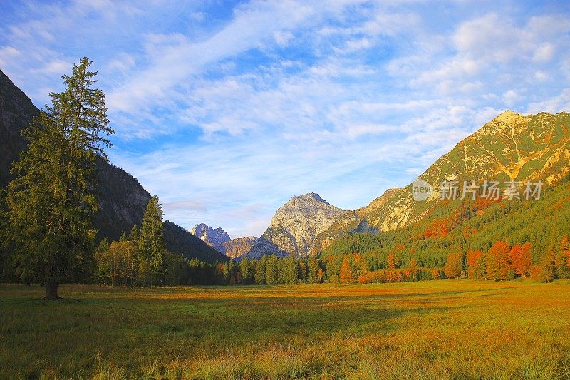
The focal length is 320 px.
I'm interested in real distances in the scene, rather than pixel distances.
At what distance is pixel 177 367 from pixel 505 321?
21.5 metres

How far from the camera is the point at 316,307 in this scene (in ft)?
106

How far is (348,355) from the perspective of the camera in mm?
10133

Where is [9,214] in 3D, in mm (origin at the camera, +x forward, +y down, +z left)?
(26969, 2070, 22858)

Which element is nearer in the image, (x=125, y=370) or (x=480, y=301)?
(x=125, y=370)

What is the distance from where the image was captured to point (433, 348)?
1208 cm

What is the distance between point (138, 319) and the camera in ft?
63.8

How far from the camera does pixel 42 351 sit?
1073 centimetres

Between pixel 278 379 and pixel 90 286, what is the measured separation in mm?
71601

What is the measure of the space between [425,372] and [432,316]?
1873 centimetres

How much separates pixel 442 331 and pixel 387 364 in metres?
11.3

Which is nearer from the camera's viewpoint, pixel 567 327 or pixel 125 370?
pixel 125 370

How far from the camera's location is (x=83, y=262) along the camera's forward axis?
27.6m

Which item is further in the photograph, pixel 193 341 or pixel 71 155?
pixel 71 155

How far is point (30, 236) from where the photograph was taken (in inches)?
1019

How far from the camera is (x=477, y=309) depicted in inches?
1192

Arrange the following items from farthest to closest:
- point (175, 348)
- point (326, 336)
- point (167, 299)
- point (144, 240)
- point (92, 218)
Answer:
point (144, 240), point (167, 299), point (92, 218), point (326, 336), point (175, 348)

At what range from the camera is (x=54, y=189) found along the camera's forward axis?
2702 centimetres

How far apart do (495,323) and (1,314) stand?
2910cm

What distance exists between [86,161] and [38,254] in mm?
9201

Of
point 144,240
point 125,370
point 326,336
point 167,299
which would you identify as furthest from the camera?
point 144,240

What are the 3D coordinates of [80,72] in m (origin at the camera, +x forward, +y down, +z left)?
(29.86, -10.80, 18.83)

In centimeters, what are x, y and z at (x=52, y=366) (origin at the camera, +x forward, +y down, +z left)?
(889, 484, 637)
